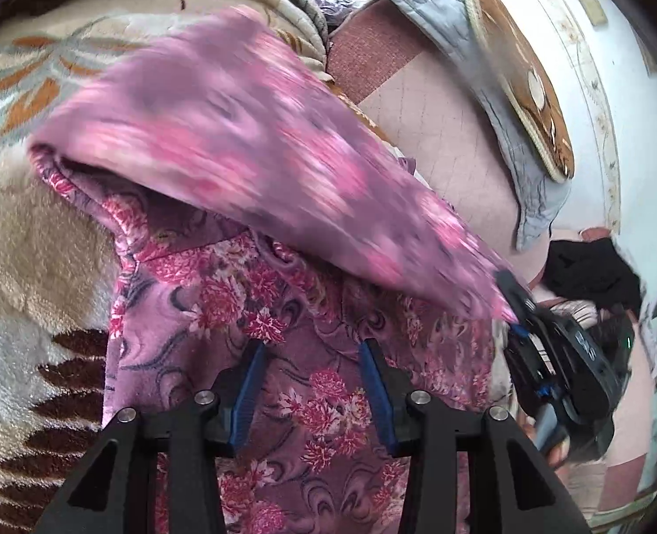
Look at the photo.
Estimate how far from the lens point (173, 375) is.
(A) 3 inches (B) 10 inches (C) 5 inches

A

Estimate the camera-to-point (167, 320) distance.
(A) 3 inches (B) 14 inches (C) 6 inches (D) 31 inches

A

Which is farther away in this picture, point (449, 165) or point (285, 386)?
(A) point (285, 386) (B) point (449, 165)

B

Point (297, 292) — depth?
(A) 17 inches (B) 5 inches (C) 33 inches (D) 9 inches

B

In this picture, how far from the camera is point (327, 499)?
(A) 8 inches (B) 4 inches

B

